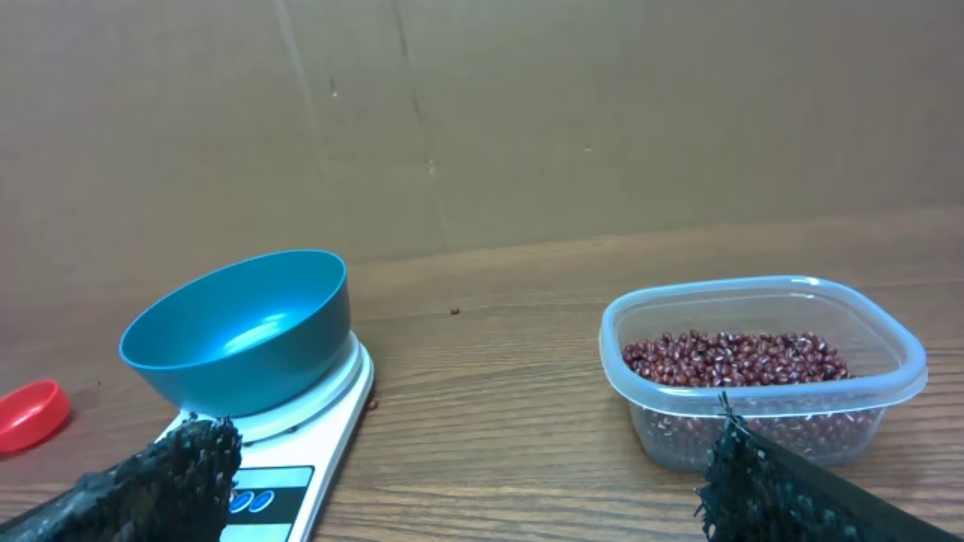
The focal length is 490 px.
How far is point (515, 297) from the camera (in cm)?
51.2
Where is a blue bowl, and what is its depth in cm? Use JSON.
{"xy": [222, 375], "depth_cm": 30.8}
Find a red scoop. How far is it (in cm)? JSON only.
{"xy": [35, 407], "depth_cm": 43.0}
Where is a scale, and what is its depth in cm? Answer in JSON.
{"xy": [295, 435], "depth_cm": 34.2}
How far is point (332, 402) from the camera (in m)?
0.364
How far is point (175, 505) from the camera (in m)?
0.077
